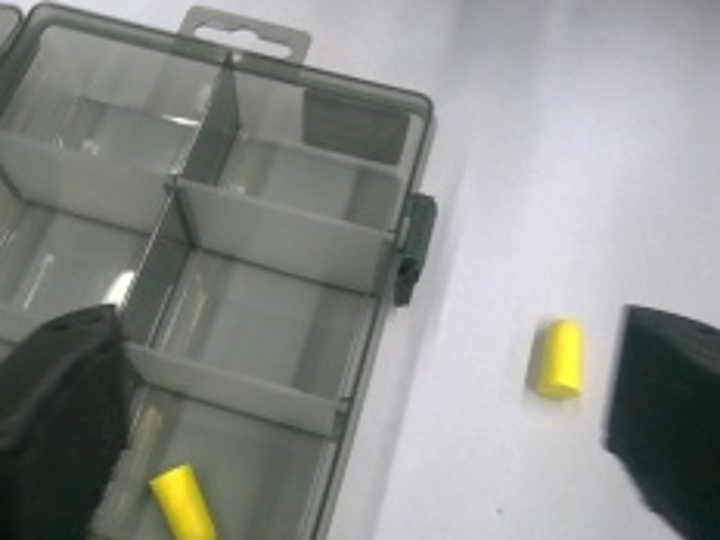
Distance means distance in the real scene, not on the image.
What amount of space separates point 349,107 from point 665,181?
12.2 centimetres

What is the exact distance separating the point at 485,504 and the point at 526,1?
0.20 meters

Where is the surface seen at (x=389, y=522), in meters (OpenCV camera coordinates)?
(0.008, 0.075, 0.196)

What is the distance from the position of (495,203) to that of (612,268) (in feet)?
0.15

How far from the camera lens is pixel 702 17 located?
0.29m

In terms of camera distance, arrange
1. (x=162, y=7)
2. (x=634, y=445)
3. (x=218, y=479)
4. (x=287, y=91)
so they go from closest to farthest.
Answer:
(x=634, y=445), (x=218, y=479), (x=287, y=91), (x=162, y=7)

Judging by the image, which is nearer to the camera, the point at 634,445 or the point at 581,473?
the point at 634,445

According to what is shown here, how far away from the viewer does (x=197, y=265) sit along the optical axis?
0.719 feet

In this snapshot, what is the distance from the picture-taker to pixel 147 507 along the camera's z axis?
0.19 meters

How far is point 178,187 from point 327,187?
64 mm

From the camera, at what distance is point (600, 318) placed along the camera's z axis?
0.23 metres

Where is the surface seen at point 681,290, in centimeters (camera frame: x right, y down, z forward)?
(10.8, 0.7, 23.6)

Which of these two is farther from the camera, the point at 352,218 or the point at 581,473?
the point at 352,218

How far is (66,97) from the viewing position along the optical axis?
0.24m

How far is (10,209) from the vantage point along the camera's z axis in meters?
0.22

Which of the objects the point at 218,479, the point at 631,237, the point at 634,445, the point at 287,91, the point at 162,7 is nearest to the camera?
the point at 634,445

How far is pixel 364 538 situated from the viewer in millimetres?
193

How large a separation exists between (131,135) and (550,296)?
156 mm

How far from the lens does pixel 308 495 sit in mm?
194

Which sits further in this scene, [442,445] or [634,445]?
[442,445]

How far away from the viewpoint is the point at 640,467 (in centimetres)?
9.0

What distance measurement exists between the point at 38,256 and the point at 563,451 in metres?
0.18

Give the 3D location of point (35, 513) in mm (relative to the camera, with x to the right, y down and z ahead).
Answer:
(-33, 25, 65)
